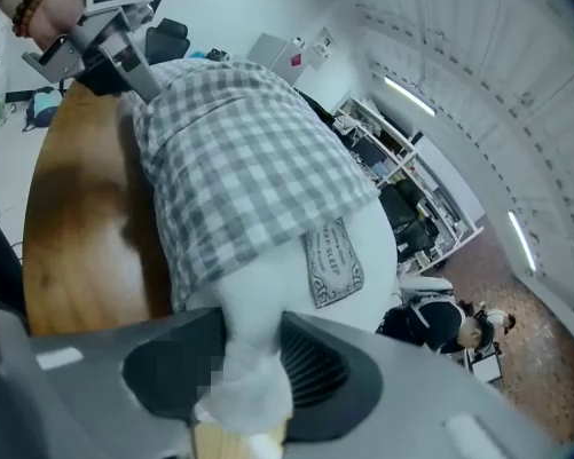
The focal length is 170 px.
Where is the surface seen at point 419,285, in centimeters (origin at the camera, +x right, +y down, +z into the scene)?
(100.0, 41.9, 115.4)

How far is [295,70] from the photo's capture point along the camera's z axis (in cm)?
167.1

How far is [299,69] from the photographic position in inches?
66.64

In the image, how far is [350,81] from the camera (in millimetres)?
2766

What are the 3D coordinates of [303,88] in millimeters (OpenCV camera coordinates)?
(322, -2234, 2351)

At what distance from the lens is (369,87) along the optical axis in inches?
125.65

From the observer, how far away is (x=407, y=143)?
2.849 m

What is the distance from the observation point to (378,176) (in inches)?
108.40

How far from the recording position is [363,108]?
319.3cm

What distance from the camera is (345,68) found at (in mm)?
2386

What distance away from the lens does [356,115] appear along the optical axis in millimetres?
3491

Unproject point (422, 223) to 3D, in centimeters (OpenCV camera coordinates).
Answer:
(189.2, -6.3, 219.5)
